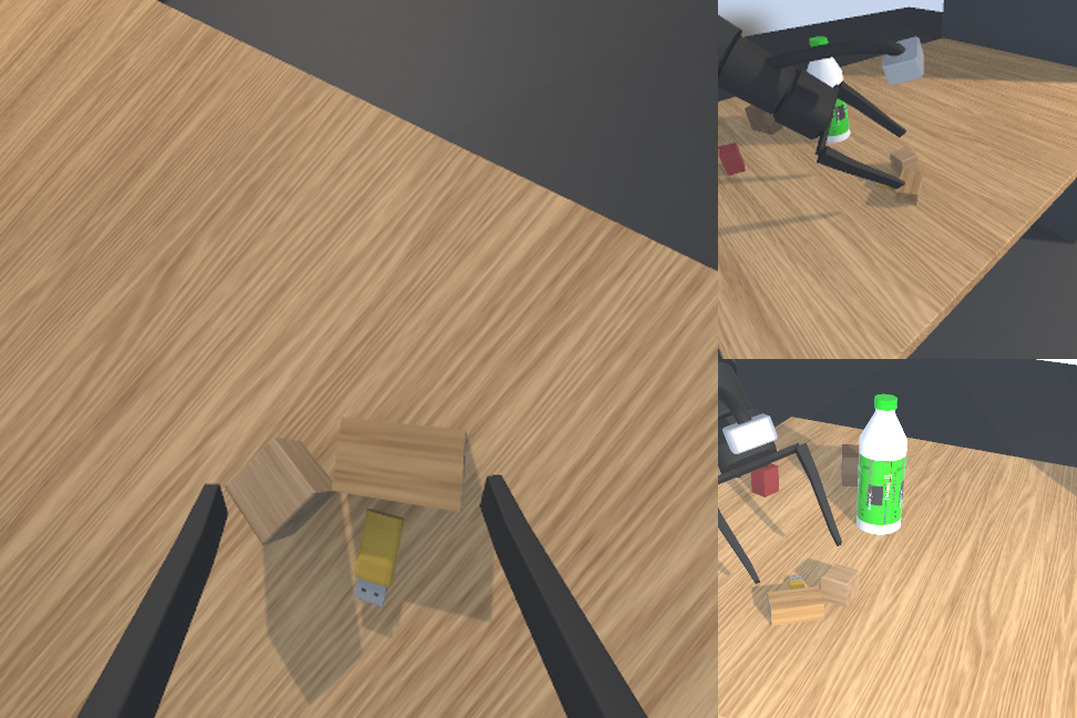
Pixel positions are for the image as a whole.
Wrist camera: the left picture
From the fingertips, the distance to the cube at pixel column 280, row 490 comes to 5.0 cm.
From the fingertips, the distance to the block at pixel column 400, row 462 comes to 4.1 cm.
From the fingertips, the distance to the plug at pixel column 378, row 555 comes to 5.9 cm.
